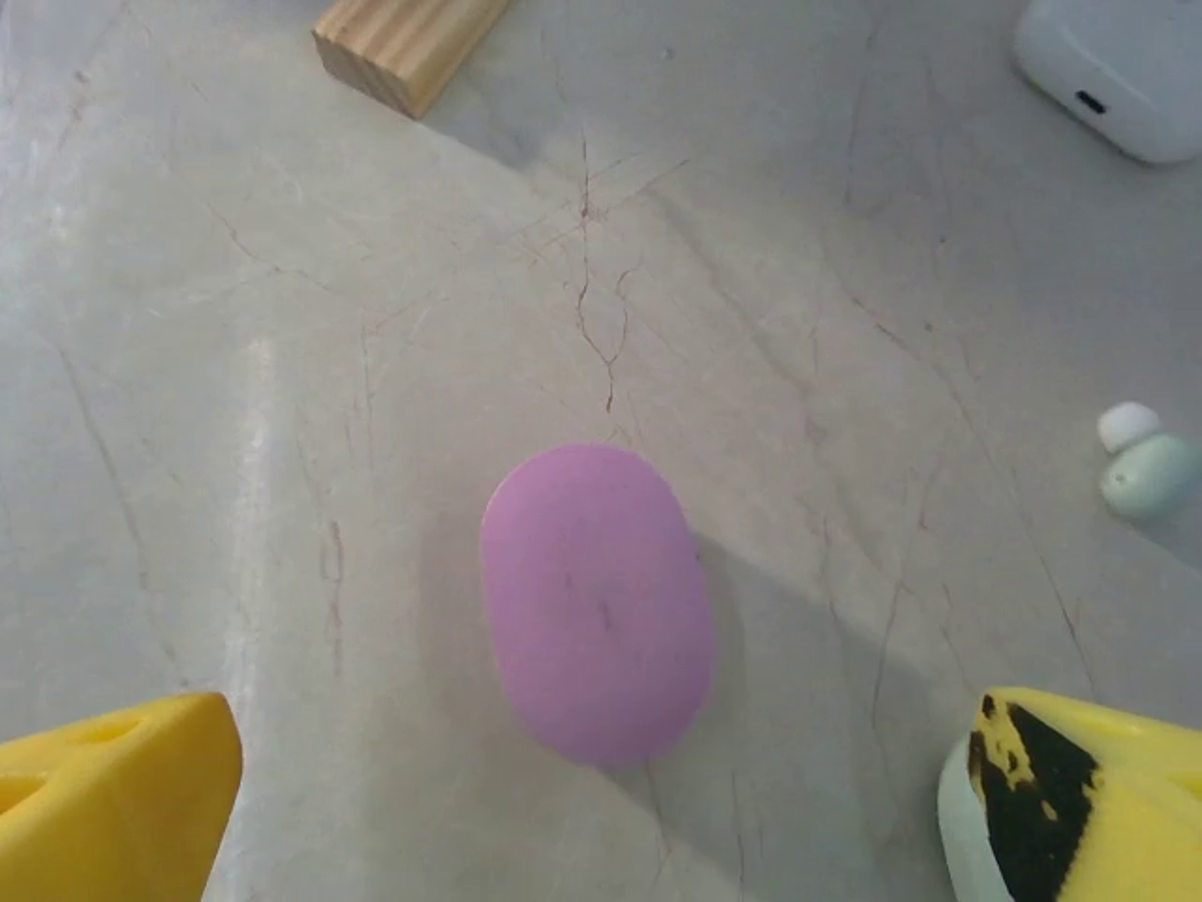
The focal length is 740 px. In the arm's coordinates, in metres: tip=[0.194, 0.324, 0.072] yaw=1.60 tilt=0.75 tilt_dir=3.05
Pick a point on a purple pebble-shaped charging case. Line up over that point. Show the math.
Purple pebble-shaped charging case: pixel (594, 587)
Spot straight below the gripper: (571, 707)
Error right in the image ~ 0.004 m
Error up in the image ~ 0.023 m
Image right, in the arm's axes = (cos(yaw), sin(yaw)) = (cos(1.60), sin(1.60)) = (-0.029, 1.000)
Image up, in the arm's axes = (-sin(yaw), cos(yaw)) = (-1.000, -0.029)
Move = error right * image right + error up * image up = 0.004 * (-0.029, 1.000) + 0.023 * (-1.000, -0.029) = (-0.023, 0.003) m
Target = tip + move = (0.194, 0.324) + (-0.023, 0.003) = (0.171, 0.327) m
Distance to move = sqrt((-0.023)**2 + 0.003**2) = 0.023 m
Already lined up (within 0.02 m)? 0.023 >= 0.02, so no
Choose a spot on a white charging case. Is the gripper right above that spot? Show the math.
White charging case: pixel (1120, 61)
Spot straight below the gripper: (571, 707)
Error right in the image ~ 0.136 m
Error up in the image ~ 0.152 m
Image right, in the arm's axes = (cos(yaw), sin(yaw)) = (cos(1.60), sin(1.60)) = (-0.029, 1.000)
Image up, in the arm's axes = (-sin(yaw), cos(yaw)) = (-1.000, -0.029)
Move = error right * image right + error up * image up = 0.136 * (-0.029, 1.000) + 0.152 * (-1.000, -0.029) = (-0.156, 0.132) m
Target = tip + move = (0.194, 0.324) + (-0.156, 0.132) = (0.038, 0.456) m
Distance to move = sqrt((-0.156)**2 + 0.132**2) = 0.204 m
Lined up (within 0.02 m)? 0.204 >= 0.02, so no
